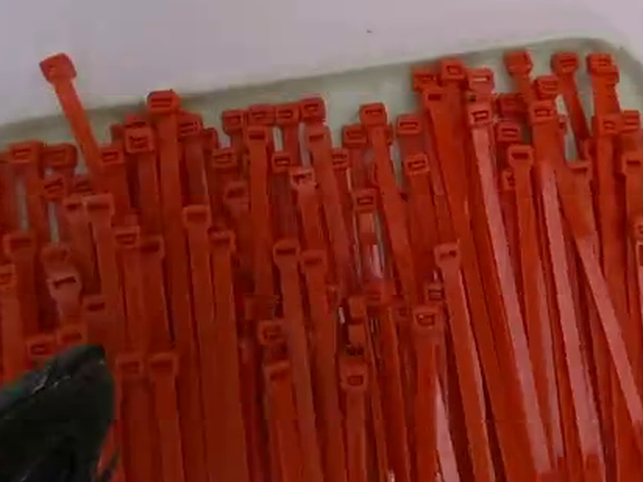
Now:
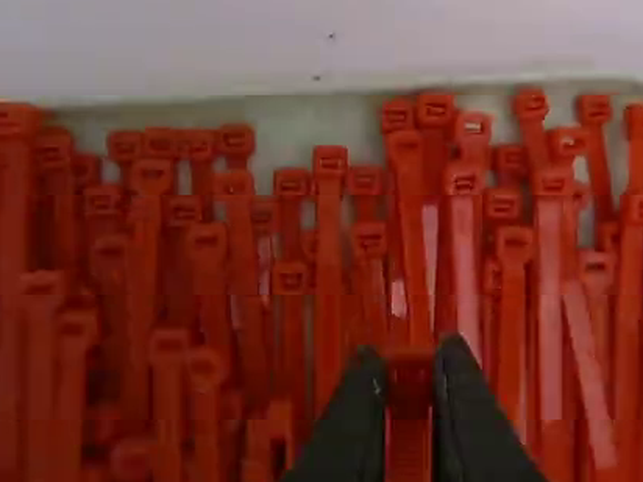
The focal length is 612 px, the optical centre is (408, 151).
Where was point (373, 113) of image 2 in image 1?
[408, 78]
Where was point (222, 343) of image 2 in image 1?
[321, 247]
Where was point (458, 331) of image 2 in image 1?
[487, 220]
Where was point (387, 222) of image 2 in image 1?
[427, 152]
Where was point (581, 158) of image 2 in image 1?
[560, 97]
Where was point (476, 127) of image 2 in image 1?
[483, 79]
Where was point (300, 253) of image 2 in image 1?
[368, 181]
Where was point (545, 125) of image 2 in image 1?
[531, 76]
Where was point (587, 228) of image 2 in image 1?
[571, 146]
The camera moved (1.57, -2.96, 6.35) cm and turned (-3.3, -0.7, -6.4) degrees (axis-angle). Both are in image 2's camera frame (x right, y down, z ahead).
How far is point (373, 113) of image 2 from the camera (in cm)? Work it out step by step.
In image 1: (408, 78)
Lens distortion: small
Without the rotation = (408, 78) rotated by (3.3, 0.7, 6.4) degrees = (426, 43)
Shift in y = 43 - 113 = -70 px
Pixels from centre = 43 - 151 = -108 px
Depth = (focal length * move down - pixels from centre * move ahead) / shift = (612 * (-2.96) - (-108) * 6.35) / (-70) = (-1811.52 - (-685.8)) / (-70) = -1125.72 / (-70) = 16.1 cm
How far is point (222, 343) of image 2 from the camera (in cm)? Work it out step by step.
In image 1: (321, 247)
Lens distortion: small
Without the rotation = (321, 247) rotated by (3.3, 0.7, 6.4) degrees = (321, 201)
Shift in y = 201 - 343 = -142 px
Pixels from centre = 201 - 151 = 50 px
Depth = (focal length * move down - pixels from centre * move ahead) / shift = (612 * (-2.96) - 50 * 6.35) / (-142) = (-1811.52 - 317.5) / (-142) = -2129.02 / (-142) = 15.0 cm
